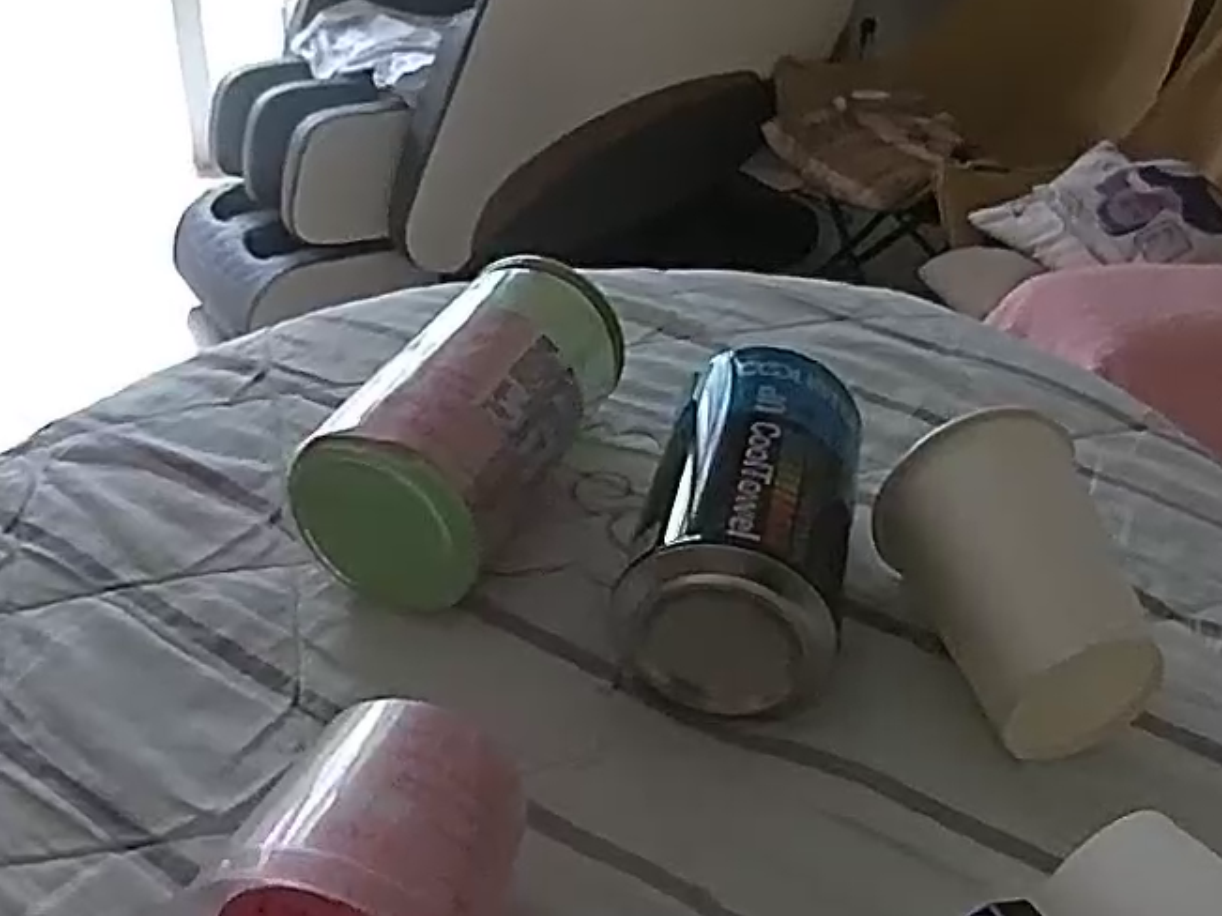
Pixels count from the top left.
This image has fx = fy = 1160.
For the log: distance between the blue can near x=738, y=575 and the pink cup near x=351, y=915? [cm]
13.7 cm
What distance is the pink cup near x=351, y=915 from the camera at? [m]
0.213 m
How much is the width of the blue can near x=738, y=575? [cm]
5.8 cm
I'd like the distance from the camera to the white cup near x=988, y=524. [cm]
30.2 cm
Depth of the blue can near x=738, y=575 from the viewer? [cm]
29.1 cm
